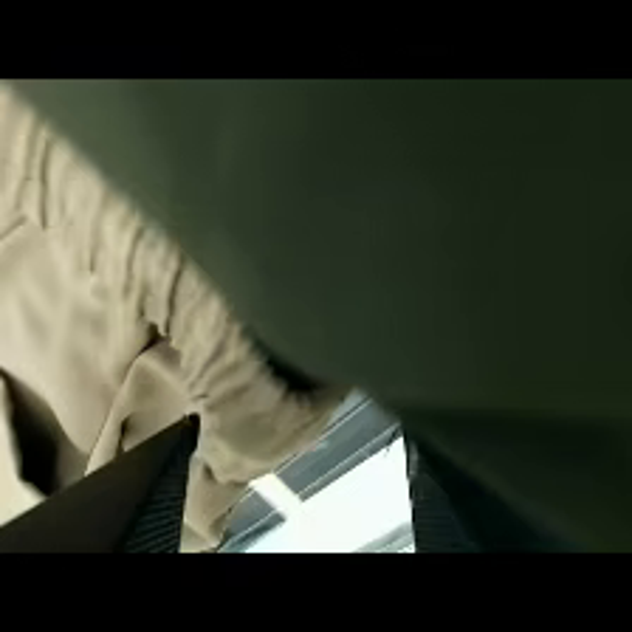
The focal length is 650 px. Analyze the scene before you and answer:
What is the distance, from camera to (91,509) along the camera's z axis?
0.373ft

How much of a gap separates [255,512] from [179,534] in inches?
4.26

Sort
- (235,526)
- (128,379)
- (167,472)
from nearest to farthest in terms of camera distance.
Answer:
(167,472)
(128,379)
(235,526)

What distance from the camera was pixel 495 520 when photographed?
11.1 centimetres

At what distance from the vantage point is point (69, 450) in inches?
8.98

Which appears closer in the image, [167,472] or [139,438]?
[167,472]

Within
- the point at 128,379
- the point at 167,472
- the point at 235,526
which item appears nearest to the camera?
the point at 167,472

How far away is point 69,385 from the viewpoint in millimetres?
213

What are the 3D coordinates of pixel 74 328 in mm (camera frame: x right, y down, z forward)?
(-62, -7, 200)

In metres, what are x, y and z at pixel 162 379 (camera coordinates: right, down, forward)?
(-0.032, 0.008, 0.186)

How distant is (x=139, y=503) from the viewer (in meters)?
0.124

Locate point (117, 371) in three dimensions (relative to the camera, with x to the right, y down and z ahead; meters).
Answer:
(-0.049, 0.006, 0.199)

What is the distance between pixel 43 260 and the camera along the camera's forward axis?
0.640 feet

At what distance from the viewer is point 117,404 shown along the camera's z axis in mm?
202

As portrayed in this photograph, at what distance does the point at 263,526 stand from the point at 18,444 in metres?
0.100

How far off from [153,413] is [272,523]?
90mm

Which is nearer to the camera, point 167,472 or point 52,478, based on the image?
point 167,472

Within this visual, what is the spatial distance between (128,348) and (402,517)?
112 millimetres

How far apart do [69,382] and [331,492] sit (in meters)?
0.101

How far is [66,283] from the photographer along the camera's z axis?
0.637 ft

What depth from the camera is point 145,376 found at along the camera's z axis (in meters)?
0.190

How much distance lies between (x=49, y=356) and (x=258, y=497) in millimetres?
97

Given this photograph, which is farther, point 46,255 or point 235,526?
point 235,526
